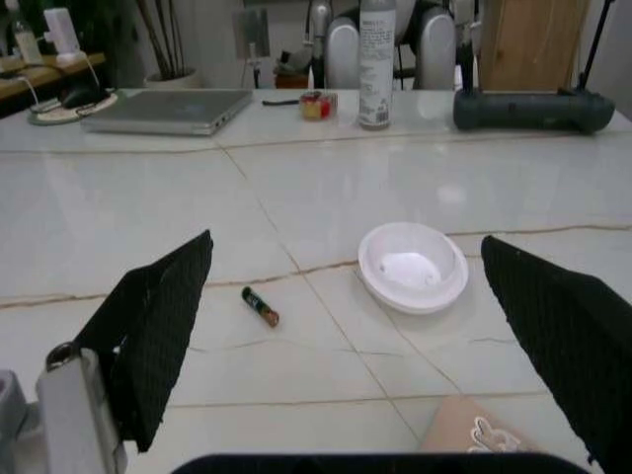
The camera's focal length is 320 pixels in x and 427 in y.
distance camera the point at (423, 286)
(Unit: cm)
around 27.8 centimeters

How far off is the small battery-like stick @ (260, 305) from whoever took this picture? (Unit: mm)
around 276 millimeters

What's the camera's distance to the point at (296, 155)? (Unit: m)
around 0.506 meters

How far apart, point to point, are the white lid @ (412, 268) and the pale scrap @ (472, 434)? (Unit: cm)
around 12.1 centimeters

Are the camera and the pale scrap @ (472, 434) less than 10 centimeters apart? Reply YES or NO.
NO

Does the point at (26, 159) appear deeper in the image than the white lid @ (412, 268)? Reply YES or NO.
YES

